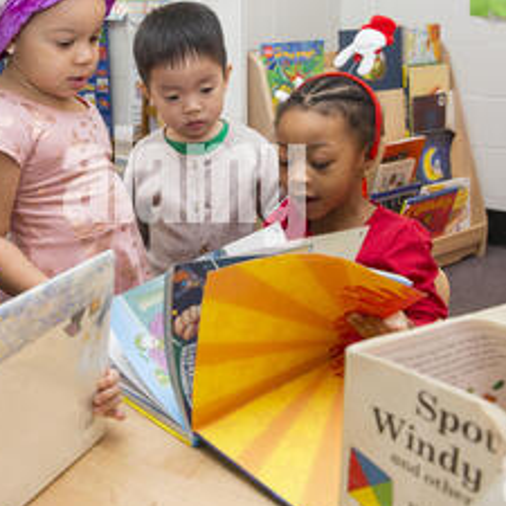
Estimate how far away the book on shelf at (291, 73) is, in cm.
285.3
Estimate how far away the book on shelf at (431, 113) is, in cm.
300.8
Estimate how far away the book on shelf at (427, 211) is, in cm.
292.6
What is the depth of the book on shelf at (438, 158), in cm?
304.1
